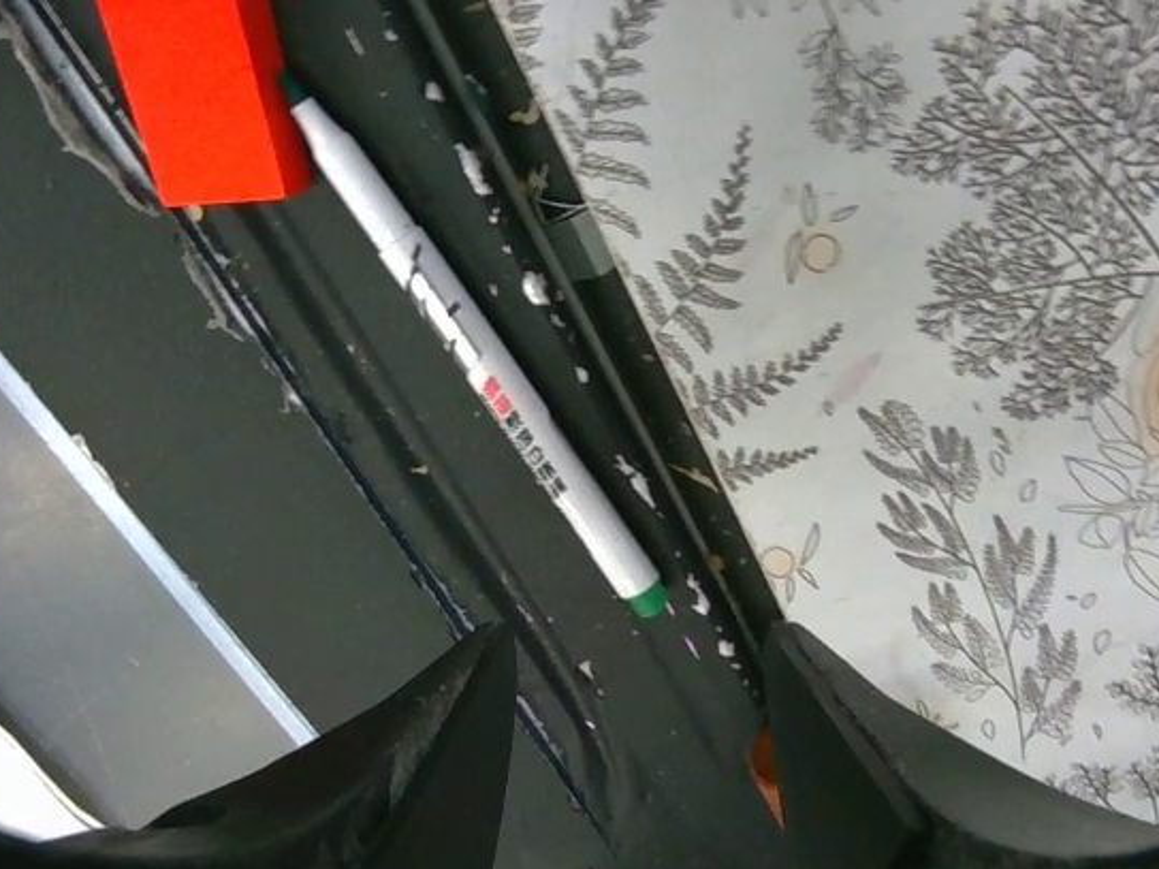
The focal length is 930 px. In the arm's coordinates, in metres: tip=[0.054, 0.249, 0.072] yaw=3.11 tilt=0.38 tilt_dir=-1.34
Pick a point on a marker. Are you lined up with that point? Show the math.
Marker: pixel (417, 265)
Where the gripper would land: (671, 455)
Gap right in the picture ≈ -0.050 m
Gap up in the picture ≈ 0.044 m
Picture right, in the arm's axes = (cos(yaw), sin(yaw)) = (cos(3.11), sin(3.11)) = (-1.000, 0.032)
Picture up, in the arm's axes = (-sin(yaw), cos(yaw)) = (-0.032, -1.000)
Move = gap right × picture right + gap up × picture up = -0.050 × (-1.000, 0.032) + 0.044 × (-0.032, -1.000) = (0.049, -0.046) m
Goal = tip + move = (0.054, 0.249) + (0.049, -0.046) = (0.103, 0.203) m
Distance to move = √(0.049² + (-0.046)²) = 0.067 m
Lined up (within 0.02 m)? 0.067 ≥ 0.02, so no
